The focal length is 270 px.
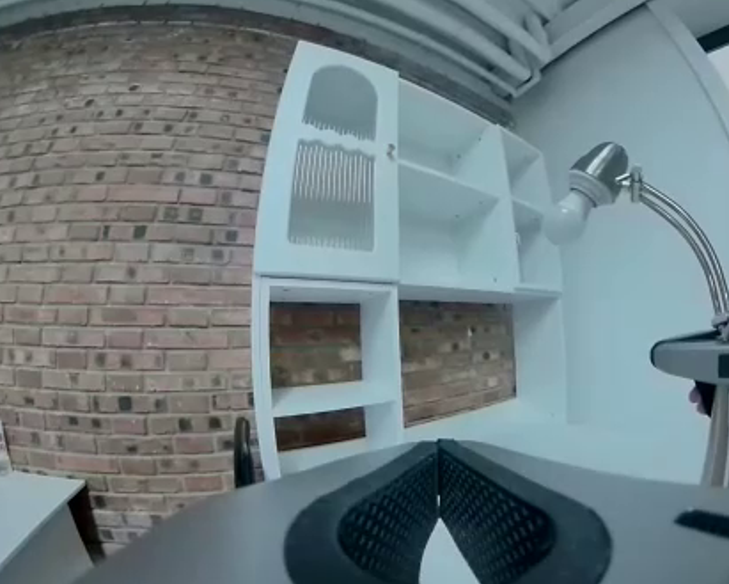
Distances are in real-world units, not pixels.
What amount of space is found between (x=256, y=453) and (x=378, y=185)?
77.3 cm

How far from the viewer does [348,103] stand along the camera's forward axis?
2.080 feet

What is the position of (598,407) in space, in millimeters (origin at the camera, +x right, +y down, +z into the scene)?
(945, 487, 781)

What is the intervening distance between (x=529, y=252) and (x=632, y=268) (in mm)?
432

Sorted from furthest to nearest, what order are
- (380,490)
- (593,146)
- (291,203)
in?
(593,146)
(291,203)
(380,490)

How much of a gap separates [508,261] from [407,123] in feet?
1.984

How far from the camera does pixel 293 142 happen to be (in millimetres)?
550

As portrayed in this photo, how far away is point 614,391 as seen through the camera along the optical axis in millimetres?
731

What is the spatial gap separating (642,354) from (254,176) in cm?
152.0

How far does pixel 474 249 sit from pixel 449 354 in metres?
0.411

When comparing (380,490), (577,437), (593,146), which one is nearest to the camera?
(380,490)

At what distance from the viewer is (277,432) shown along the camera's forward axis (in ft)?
2.409

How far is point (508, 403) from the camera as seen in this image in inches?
37.31

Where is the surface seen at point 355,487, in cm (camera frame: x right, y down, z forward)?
(-0.5, 5.8, 7.1)

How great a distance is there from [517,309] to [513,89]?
1.285m

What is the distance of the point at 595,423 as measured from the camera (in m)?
0.780

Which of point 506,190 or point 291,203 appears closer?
point 291,203

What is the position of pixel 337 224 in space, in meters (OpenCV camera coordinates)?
(-0.058, -0.141, 0.568)

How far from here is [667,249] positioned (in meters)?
0.582

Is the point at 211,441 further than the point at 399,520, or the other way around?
the point at 211,441

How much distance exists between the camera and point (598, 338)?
83.0 cm

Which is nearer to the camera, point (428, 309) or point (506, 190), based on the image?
point (506, 190)

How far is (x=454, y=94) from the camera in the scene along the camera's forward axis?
1.228 meters
